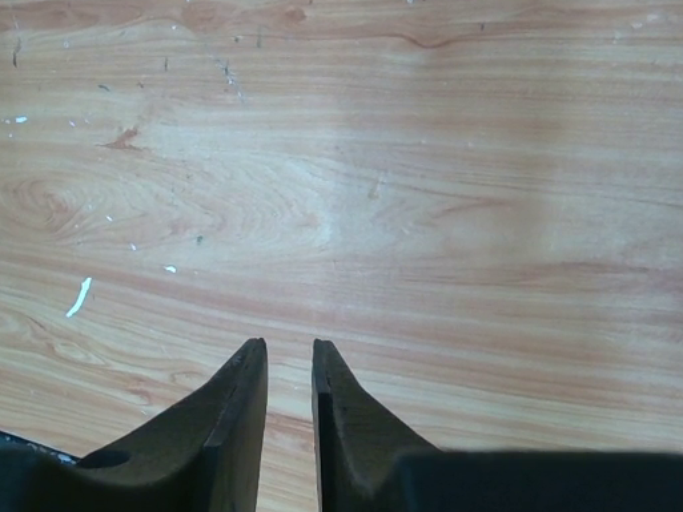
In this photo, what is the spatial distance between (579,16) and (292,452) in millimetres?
236

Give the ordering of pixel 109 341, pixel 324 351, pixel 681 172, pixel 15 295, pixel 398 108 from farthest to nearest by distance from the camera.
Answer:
1. pixel 15 295
2. pixel 109 341
3. pixel 398 108
4. pixel 681 172
5. pixel 324 351

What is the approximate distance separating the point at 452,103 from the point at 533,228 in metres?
0.060

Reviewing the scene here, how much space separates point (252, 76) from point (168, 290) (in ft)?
0.396

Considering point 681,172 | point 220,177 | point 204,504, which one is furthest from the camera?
point 220,177

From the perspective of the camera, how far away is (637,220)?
0.220 m

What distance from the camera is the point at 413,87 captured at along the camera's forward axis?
23.8cm

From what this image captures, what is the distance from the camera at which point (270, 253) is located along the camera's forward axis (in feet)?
0.908

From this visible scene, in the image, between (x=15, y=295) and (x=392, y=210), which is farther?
(x=15, y=295)

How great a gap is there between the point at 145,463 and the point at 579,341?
0.680 feet

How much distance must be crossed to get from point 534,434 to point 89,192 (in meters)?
0.256

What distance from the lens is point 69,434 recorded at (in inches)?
13.97

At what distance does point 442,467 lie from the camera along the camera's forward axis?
3.3 centimetres

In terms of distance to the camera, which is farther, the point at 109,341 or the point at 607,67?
the point at 109,341

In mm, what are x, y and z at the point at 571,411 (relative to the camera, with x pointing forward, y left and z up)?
(242, -96, -65)

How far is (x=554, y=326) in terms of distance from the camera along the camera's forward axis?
0.780ft

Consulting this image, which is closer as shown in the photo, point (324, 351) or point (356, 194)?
point (324, 351)

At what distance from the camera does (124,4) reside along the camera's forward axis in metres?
0.278

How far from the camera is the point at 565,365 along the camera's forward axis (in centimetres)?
23.9

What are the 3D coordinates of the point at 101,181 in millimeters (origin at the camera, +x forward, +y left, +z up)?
(304, 130, 40)

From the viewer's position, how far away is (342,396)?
0.099 meters

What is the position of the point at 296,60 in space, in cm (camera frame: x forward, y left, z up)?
(25.3, 2.0, 8.6)

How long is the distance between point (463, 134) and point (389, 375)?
0.113 m
